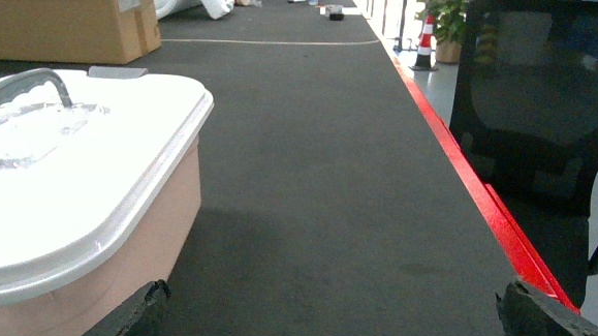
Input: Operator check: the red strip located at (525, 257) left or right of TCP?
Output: Right!
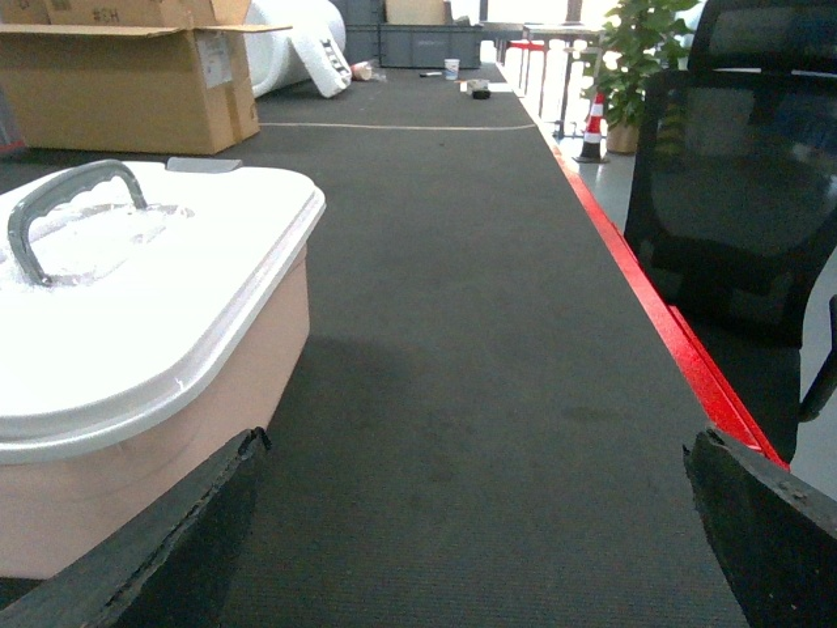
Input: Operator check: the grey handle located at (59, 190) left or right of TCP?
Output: Left!
